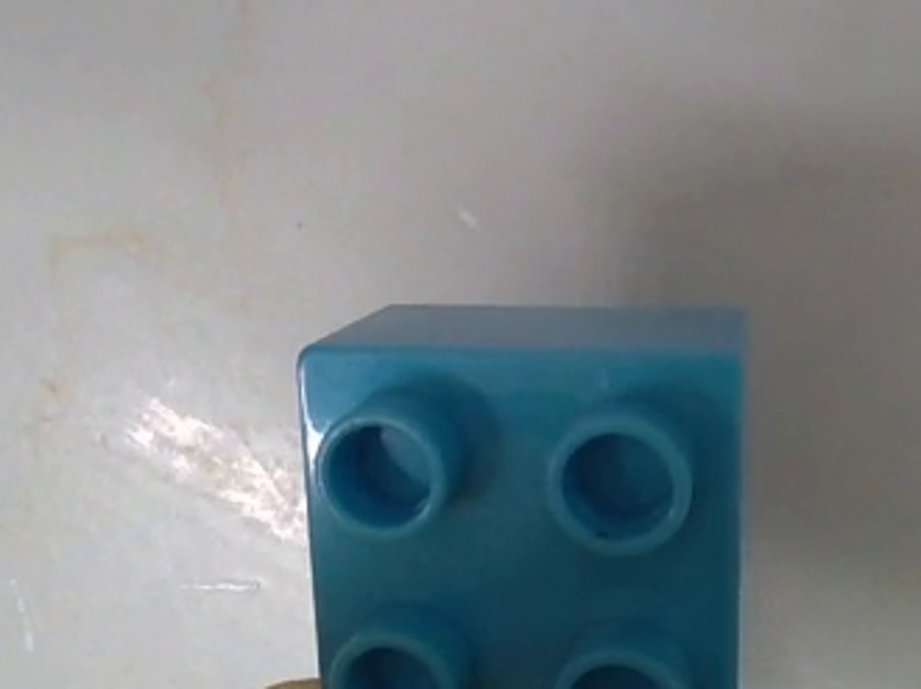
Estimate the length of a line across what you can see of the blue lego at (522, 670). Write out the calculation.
Actual size ≈ 2.9 cm
Opposite edges: (322, 670), (735, 670)
Apparent size = 735 - 322 = 413 px
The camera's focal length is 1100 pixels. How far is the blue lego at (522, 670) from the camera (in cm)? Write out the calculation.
Distance = focal length * actual size / apparent size = 1100 * 2.9 / 413 = 7.7 cm
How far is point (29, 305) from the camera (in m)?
0.140
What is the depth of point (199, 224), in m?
0.133
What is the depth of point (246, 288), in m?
0.133
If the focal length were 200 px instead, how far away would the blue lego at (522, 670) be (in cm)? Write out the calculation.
Distance = focal length * actual size / apparent size = 200 * 2.9 / 413 = 1.4 cm
